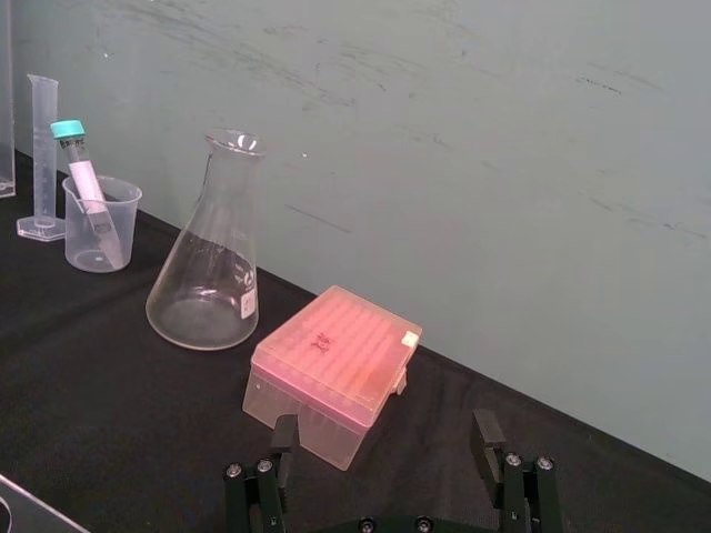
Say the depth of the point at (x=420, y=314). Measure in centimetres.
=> approximately 68.9cm
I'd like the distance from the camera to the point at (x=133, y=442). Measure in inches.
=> approximately 9.6in
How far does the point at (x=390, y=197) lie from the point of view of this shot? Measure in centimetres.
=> approximately 64.3cm
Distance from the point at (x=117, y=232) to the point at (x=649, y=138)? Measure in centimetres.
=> approximately 57.6cm
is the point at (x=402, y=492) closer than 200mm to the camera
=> no
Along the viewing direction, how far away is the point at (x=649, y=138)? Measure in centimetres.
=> approximately 51.3cm
